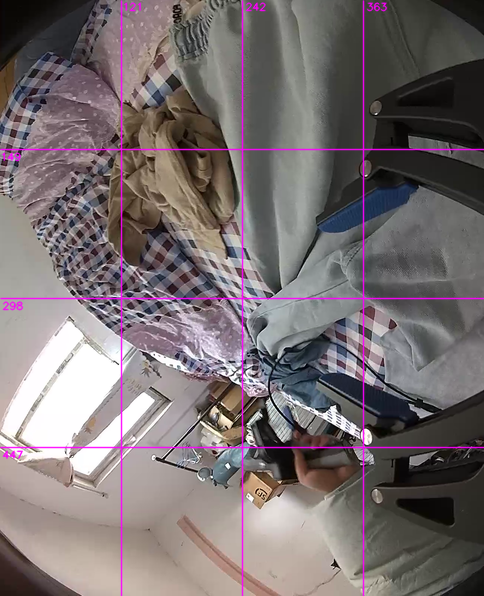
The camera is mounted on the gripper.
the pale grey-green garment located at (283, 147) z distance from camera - 0.164 m
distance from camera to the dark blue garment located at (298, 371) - 0.517 m
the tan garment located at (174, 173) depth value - 0.226 m
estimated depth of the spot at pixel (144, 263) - 0.563 m
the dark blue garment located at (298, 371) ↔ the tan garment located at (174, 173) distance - 0.481 m
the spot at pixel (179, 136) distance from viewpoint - 0.198 m
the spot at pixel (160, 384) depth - 1.402 m
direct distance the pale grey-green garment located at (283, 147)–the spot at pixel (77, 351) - 1.444 m
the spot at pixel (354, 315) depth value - 0.283 m
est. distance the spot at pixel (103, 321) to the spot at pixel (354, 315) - 0.865 m
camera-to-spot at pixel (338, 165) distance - 0.133 m
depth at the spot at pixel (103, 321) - 0.785 m
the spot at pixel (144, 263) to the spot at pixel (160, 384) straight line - 1.114 m
